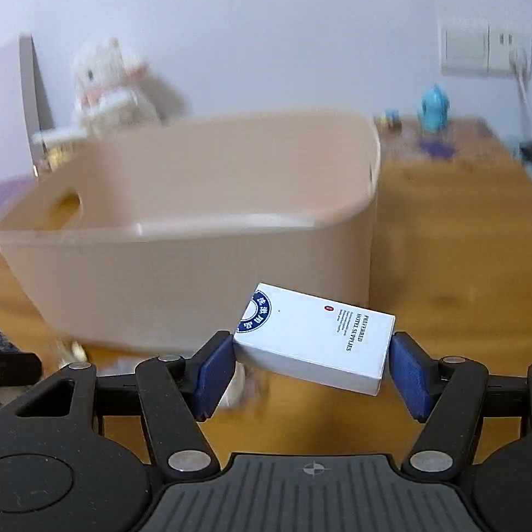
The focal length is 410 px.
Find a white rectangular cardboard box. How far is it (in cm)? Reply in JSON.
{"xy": [311, 338], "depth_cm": 14.0}
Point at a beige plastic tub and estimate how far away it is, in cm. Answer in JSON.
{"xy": [185, 214], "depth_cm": 43.6}
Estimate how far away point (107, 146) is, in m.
0.388
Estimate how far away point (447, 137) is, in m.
0.601
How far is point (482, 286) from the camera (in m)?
0.322
